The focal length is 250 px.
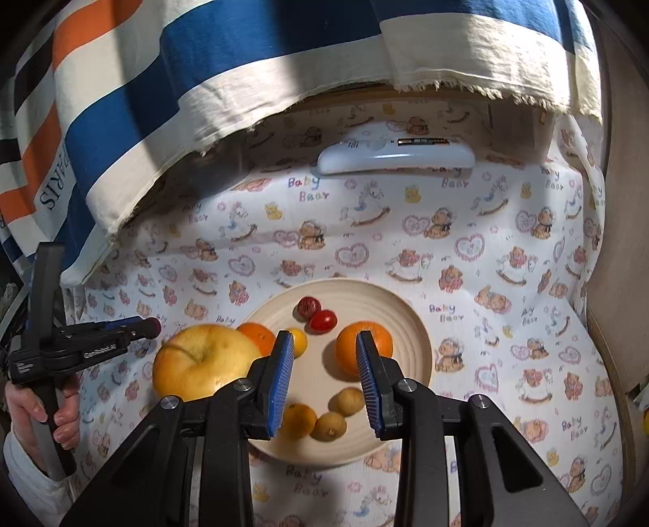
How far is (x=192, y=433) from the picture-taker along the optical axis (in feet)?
0.185

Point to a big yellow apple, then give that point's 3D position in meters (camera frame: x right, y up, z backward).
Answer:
(203,361), at (-0.080, -0.058, -0.142)

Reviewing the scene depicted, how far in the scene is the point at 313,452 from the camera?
15.7 centimetres

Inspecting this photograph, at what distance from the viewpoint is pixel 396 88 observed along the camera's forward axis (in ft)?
0.432

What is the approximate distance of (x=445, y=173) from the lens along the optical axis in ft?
0.624

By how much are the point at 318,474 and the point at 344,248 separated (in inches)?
8.51

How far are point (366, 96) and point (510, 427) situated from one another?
354 mm

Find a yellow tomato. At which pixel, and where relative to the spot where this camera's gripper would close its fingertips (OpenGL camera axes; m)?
[300, 339], offset (-0.023, -0.025, -0.097)

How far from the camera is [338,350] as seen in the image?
19.9 cm

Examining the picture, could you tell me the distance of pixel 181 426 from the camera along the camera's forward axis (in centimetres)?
5.4

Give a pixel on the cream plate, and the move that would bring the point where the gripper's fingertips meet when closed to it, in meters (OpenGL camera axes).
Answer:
(417, 345), offset (0.084, -0.029, -0.080)

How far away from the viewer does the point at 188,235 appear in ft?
0.846

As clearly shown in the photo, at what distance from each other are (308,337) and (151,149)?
9.59 inches

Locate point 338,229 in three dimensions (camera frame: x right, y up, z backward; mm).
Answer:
(14, 43, -242)

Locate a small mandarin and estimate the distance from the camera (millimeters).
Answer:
(300,422), 166 millimeters

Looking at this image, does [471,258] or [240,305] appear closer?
[471,258]

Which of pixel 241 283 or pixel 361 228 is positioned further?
pixel 241 283

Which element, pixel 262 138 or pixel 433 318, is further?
pixel 262 138

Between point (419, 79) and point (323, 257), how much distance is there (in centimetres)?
19.7

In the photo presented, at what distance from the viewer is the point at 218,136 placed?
0.139 metres

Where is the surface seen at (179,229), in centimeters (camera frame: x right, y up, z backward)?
(-17.1, 5.2, -25.4)
